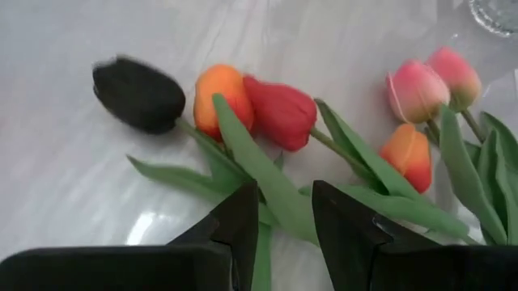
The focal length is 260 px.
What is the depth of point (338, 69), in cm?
20.2
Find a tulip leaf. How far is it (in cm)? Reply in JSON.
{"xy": [288, 204], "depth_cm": 13.2}
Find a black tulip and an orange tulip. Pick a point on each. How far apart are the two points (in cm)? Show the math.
Black tulip: pixel (139, 94), depth ~ 13.5 cm
Orange tulip: pixel (405, 152), depth ~ 15.2 cm
Gap across the image ~ 15.0 cm
Depth gap = 15.2 - 13.5 = 1.7 cm
Straight-line distance = sqrt(gap across the image**2 + depth gap**2) = sqrt(15.0**2 + 1.7**2) = 15.1 cm
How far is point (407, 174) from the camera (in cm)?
14.9
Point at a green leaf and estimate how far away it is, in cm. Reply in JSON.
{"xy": [466, 183], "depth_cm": 15.8}
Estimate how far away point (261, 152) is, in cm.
13.4
